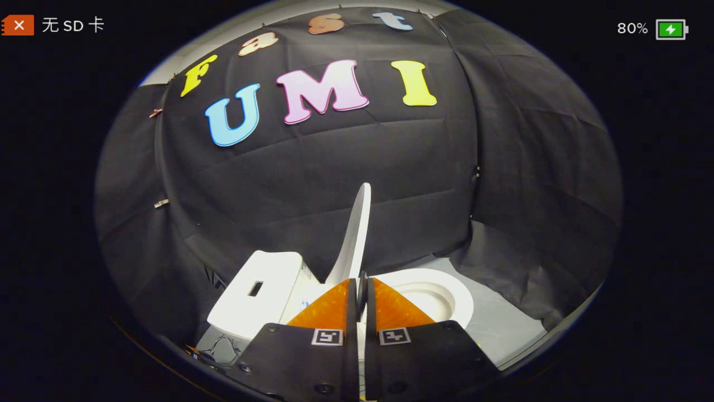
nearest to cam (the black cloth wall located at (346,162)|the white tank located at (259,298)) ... The white tank
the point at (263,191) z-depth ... 788 millimeters
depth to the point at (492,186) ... 738 millimeters
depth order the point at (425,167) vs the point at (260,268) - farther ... The point at (425,167)
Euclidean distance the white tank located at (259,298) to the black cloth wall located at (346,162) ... 685 millimeters
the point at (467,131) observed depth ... 729 millimeters
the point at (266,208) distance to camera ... 825 millimeters
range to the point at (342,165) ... 780 millimeters
